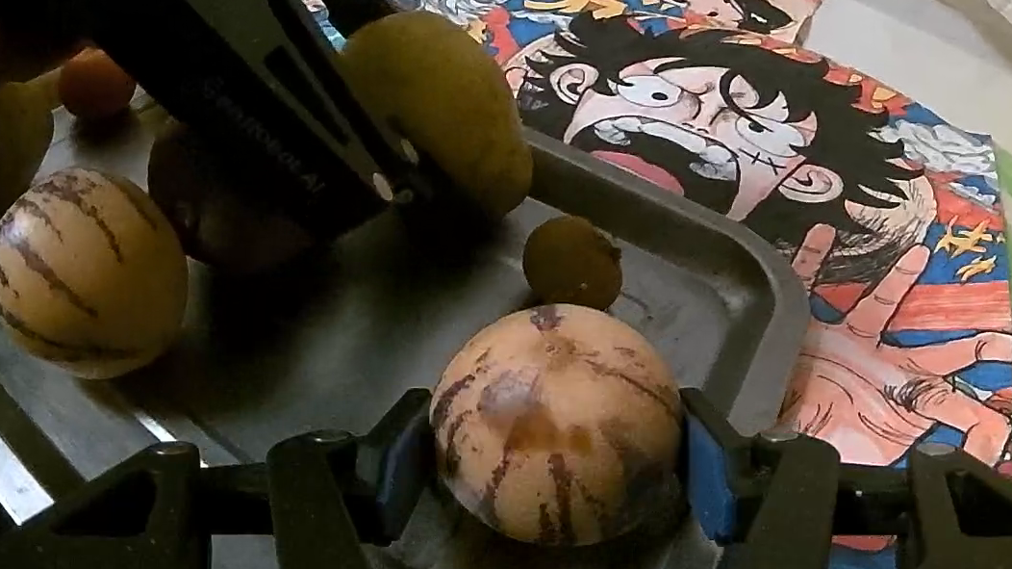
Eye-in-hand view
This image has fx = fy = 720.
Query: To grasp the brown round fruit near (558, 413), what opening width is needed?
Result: About 44 millimeters.
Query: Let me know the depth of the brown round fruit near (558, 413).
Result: About 114 millimeters.
